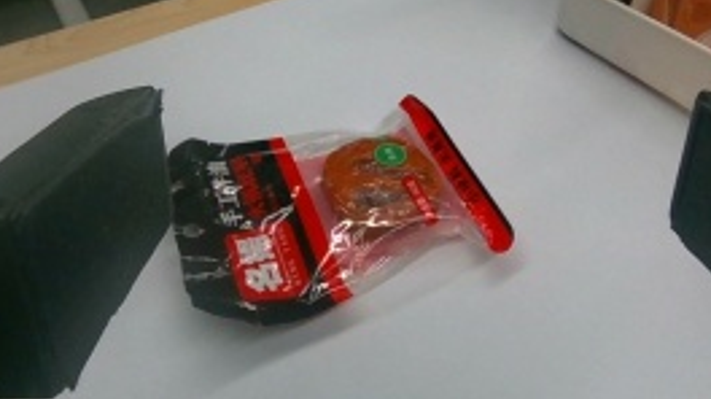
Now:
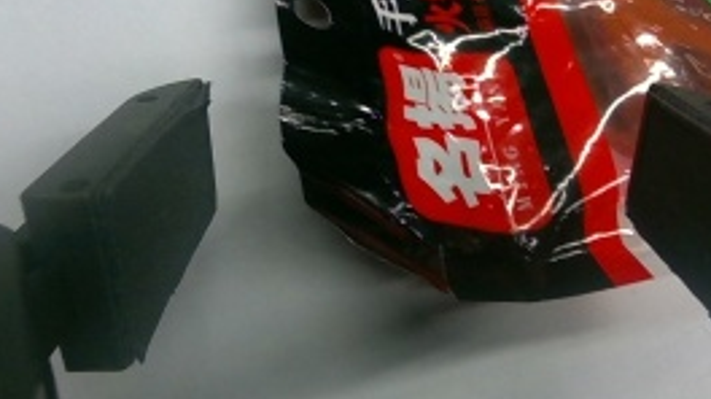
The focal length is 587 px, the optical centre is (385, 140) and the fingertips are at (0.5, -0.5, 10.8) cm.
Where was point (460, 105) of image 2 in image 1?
[267, 248]
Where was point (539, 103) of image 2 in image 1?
[302, 237]
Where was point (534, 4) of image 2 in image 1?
[296, 191]
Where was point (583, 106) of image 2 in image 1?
[321, 231]
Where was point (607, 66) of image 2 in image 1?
[330, 210]
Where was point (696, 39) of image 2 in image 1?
[372, 183]
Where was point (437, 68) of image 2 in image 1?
[255, 235]
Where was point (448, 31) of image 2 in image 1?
[258, 217]
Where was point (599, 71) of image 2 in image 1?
[327, 213]
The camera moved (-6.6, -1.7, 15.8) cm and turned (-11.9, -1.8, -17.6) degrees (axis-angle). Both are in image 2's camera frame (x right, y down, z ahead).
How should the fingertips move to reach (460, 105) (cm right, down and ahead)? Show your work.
Same point in image 1: (267, 248)
Lens distortion: small
Without the rotation = (267, 248) rotated by (11.9, 1.8, 17.6) degrees = (279, 89)
Disparity in x = 279 - 460 = -181 px
Pixels from centre = 279 - 385 = -106 px
Depth = (focal length * move right - pixels from centre * move ahead) / disparity = (587 * (-6.6) - (-106) * 15.8) / (-181) = (-3874.2 - (-1674.8)) / (-181) = -2199.4 / (-181) = 12.2 cm
Right of the camera = (x - centre x) * depth / focal length = (460 - 385) * 12.2 / 587 = 1.6 cm
Down from the camera = (y - centre y) * depth / focal length = (105 - 140) * 12.2 / 587 = -0.7 cm
From the fingertips = (right, down, depth) - fingertips = (1.6, -0.7, 12.2) - (0.5, -0.5, 10.8) = (1.1, -0.2, 1.4) cm
Between the fingers? maybe
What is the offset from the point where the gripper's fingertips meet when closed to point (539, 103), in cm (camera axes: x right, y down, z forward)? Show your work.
Same point in image 1: (302, 237)
Lens distortion: small
Without the rotation = (302, 237) rotated by (11.9, 1.8, 17.6) degrees = (315, 90)
Disparity in x = 315 - 539 = -224 px
Pixels from centre = 315 - 385 = -70 px
Depth = (focal length * move right - pixels from centre * move ahead) / disparity = (587 * (-6.6) - (-70) * 15.8) / (-224) = (-3874.2 - (-1106)) / (-224) = -2768.2 / (-224) = 12.4 cm
Right of the camera = (x - centre x) * depth / focal length = (539 - 385) * 12.4 / 587 = 3.3 cm
Down from the camera = (y - centre y) * depth / focal length = (103 - 140) * 12.4 / 587 = -0.8 cm
From the fingertips = (right, down, depth) - fingertips = (3.3, -0.8, 12.4) - (0.5, -0.5, 10.8) = (2.8, -0.3, 1.6) cm
Between the fingers? no
